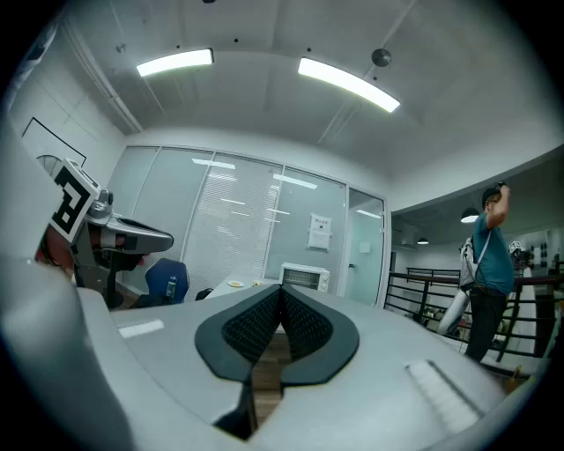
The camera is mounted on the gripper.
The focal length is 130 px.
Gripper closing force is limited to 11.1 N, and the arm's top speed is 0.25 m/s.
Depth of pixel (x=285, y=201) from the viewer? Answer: In camera coordinates, pixel (x=285, y=201) has a depth of 1.81 metres.
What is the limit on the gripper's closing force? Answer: 11.1 N
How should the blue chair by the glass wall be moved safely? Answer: Hold it firmly by its frame or backrest and move it slowly, keeping clear of the table and the glass.
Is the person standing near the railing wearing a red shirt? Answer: No, the person's shirt is blue-teal.
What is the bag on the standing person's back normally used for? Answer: A backpack is normally used for carrying personal belongings hands-free.
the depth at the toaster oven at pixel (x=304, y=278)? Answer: From where the picture was taken, the toaster oven at pixel (x=304, y=278) is about 1.12 metres away.
